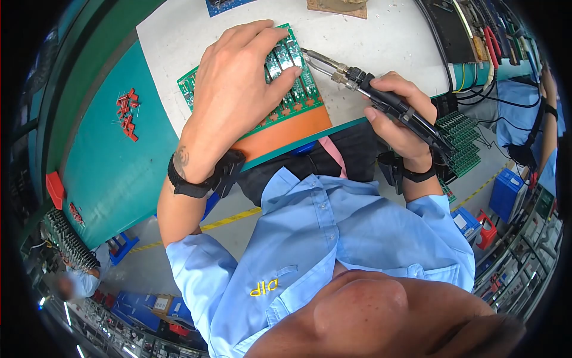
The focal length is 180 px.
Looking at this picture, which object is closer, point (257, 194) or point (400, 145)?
point (400, 145)

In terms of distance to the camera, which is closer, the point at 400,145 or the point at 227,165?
the point at 400,145

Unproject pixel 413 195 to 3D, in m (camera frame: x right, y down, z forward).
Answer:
(0.253, 0.038, 0.315)

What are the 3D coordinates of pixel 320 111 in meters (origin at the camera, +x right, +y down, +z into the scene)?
(0.040, -0.088, 0.236)

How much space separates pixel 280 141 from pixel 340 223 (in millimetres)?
198

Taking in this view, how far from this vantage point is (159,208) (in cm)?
22.3

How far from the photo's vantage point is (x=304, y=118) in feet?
0.782

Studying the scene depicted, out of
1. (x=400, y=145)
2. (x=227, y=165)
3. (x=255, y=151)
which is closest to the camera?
(x=400, y=145)

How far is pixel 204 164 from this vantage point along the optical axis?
0.565 ft

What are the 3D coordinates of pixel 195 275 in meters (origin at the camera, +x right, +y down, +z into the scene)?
(-0.140, 0.146, 0.215)

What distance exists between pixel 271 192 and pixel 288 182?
5.4 cm

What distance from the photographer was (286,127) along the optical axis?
242 millimetres

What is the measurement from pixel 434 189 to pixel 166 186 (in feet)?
1.484

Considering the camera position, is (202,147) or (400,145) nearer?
(202,147)

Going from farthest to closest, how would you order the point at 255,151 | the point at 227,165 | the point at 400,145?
the point at 255,151
the point at 227,165
the point at 400,145

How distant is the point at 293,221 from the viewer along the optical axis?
36.8cm

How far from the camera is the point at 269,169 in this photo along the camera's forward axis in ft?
1.573

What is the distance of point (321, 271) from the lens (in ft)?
0.674

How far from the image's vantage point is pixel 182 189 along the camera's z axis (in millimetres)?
179

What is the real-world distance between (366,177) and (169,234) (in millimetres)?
502

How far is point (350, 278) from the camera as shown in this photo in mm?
83

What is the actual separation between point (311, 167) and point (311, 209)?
5.64 inches

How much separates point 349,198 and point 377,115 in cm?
23.0
